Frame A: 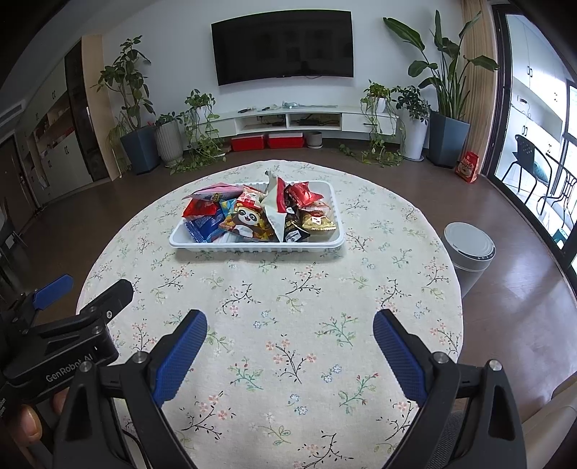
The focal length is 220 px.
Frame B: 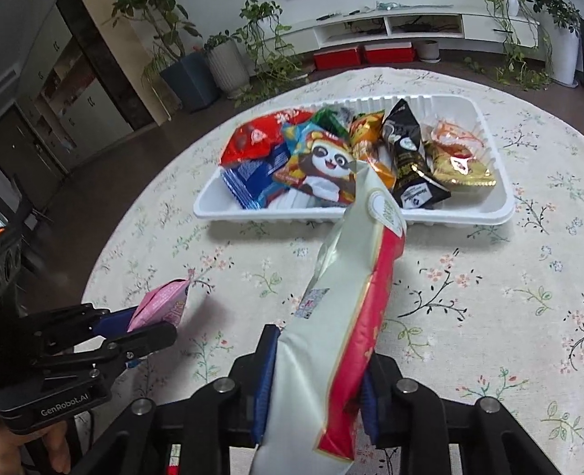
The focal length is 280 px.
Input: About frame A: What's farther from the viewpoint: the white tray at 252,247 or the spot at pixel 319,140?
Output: the spot at pixel 319,140
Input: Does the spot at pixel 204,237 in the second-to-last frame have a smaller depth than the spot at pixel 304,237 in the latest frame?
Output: no
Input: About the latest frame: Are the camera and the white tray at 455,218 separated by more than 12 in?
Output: no
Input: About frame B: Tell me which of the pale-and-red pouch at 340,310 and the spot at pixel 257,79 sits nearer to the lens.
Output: the pale-and-red pouch at 340,310
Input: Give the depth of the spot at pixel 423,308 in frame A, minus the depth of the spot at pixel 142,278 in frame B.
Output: -1.5 in
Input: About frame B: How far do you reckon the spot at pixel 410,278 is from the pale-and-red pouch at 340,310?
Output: 4.2 in
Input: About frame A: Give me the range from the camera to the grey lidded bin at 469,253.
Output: 20.8 in
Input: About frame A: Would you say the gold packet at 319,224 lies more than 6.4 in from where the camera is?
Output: yes
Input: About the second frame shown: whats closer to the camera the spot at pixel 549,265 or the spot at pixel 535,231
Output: the spot at pixel 549,265
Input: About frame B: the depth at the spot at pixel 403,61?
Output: 62.9 in
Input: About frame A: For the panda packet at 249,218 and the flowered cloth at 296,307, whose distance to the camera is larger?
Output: the panda packet
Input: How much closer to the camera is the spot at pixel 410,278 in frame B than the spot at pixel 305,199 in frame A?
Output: 7.0 in
